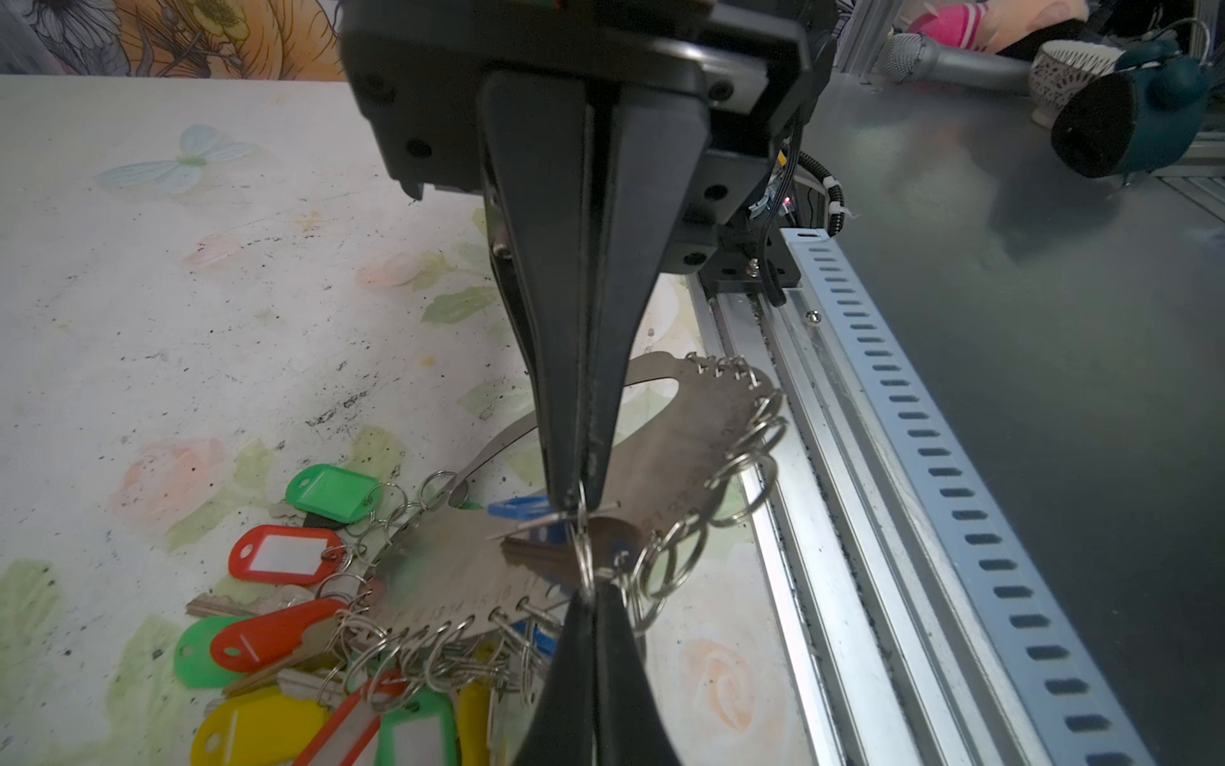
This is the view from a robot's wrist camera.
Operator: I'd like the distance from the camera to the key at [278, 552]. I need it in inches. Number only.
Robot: 7.3
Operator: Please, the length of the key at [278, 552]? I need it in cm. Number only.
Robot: 4.6
